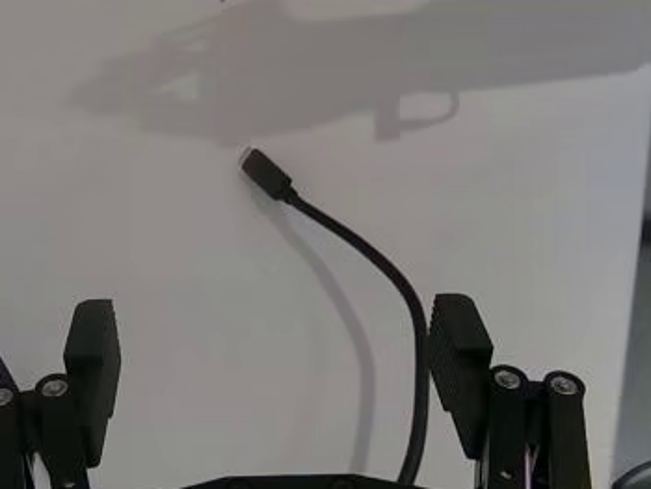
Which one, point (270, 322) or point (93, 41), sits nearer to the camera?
point (270, 322)

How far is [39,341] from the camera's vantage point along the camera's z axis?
1.050ft

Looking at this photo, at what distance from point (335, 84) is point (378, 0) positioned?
0.084m

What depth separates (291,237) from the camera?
360 mm

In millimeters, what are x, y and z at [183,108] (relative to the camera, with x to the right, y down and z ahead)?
(-81, -77, 411)

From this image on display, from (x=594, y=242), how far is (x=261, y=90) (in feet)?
0.641

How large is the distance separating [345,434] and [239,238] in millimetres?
110

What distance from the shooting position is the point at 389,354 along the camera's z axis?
0.324m

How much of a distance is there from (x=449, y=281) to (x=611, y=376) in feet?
0.256

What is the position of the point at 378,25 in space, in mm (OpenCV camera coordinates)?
(32, -135, 456)

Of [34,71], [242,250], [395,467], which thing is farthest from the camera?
[34,71]

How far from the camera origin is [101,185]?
37.6 cm

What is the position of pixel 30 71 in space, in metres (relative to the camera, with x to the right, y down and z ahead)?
(-0.179, -0.105, 0.429)

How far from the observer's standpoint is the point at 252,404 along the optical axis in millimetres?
306

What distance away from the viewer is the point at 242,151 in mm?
391

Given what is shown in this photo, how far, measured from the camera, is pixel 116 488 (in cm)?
28.2

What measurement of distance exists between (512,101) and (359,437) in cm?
21.4

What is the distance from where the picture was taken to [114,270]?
1.126 feet

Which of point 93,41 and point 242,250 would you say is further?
point 93,41

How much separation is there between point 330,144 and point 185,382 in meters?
0.155

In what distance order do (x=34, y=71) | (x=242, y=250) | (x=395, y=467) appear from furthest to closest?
1. (x=34, y=71)
2. (x=242, y=250)
3. (x=395, y=467)

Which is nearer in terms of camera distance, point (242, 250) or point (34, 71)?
point (242, 250)

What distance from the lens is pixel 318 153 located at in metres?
0.391
